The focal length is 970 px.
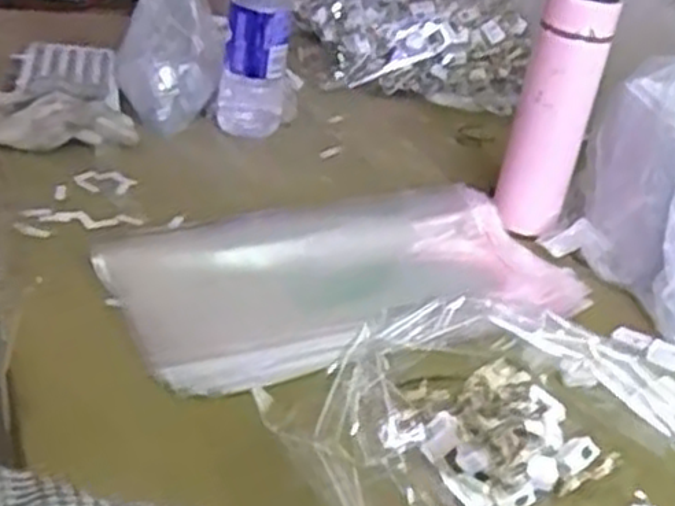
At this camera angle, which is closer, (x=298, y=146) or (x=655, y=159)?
(x=655, y=159)

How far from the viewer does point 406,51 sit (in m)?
1.11

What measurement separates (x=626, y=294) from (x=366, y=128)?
35.0cm

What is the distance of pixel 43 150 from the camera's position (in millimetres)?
872

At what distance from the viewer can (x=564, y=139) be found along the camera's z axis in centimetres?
84.5

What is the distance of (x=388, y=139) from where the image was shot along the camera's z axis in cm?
100.1

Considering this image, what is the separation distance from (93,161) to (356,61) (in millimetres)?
346

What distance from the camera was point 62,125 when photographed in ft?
2.83

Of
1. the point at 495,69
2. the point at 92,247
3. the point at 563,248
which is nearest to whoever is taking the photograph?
the point at 92,247

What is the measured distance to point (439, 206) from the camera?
2.831 ft

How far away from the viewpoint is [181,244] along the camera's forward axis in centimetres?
74.6

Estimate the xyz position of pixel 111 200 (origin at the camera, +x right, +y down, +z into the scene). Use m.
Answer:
(-0.187, -0.044, 0.821)

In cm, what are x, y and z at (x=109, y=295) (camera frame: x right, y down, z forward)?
(-15.9, 2.9, 69.6)

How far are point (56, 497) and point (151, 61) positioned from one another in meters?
0.68

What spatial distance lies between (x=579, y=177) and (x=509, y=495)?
0.42 m

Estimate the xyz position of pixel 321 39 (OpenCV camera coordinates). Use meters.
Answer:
(-0.019, -0.261, 1.182)

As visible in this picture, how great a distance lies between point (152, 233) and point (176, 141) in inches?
8.77

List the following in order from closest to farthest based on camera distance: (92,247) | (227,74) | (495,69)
(92,247) → (227,74) → (495,69)

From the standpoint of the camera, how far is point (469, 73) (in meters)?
1.13

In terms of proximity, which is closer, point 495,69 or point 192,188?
point 192,188

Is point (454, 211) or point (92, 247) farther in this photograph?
point (454, 211)

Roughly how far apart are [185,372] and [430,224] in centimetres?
29.3

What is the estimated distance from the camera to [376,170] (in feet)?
3.02
